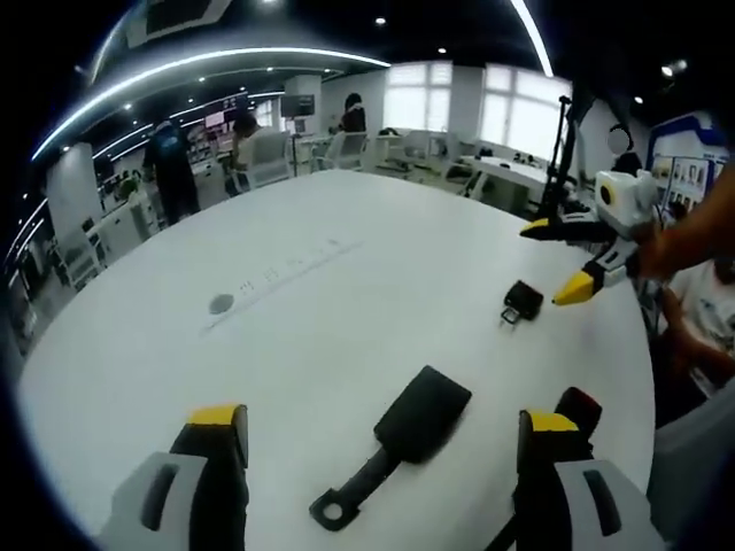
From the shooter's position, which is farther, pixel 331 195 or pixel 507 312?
pixel 331 195

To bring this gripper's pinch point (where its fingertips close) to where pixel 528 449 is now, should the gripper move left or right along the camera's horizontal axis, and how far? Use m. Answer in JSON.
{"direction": "right", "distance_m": 0.052}

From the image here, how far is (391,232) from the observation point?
456 mm

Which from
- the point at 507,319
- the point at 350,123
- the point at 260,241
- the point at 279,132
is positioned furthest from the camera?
the point at 350,123

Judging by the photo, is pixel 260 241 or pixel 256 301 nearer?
pixel 256 301

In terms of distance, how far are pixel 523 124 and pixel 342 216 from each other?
3898 mm

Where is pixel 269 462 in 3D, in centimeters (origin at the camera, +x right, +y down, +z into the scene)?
(-9.0, 13.6, 15.1)

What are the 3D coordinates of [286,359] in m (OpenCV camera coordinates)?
(-0.095, 0.065, 0.233)

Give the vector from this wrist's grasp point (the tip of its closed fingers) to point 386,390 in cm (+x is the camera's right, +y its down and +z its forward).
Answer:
(0.4, 2.8, 9.7)

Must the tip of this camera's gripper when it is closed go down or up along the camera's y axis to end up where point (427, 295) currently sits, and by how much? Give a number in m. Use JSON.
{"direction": "up", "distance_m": 0.060}

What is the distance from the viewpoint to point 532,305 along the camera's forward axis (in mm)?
268

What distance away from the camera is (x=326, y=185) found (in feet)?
2.45

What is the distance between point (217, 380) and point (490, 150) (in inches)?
161.76

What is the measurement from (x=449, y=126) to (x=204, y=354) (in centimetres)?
445.5

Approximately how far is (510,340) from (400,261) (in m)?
0.20

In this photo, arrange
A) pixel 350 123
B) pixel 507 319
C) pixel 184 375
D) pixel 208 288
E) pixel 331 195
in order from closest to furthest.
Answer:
pixel 184 375, pixel 507 319, pixel 208 288, pixel 331 195, pixel 350 123

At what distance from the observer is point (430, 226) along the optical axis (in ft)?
1.59

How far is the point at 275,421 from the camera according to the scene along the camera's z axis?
181 millimetres

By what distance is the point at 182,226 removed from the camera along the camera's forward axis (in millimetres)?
546

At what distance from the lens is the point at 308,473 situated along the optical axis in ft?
0.49

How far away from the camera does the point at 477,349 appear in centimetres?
24.9

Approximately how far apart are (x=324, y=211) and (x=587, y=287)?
536mm

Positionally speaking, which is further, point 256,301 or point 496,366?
point 256,301

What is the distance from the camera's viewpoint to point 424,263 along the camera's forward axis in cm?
37.5

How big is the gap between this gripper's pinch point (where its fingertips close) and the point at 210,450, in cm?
8.5

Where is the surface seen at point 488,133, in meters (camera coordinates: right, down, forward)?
(1.757, -2.601, 2.941)

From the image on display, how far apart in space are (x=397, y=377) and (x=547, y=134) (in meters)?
4.12
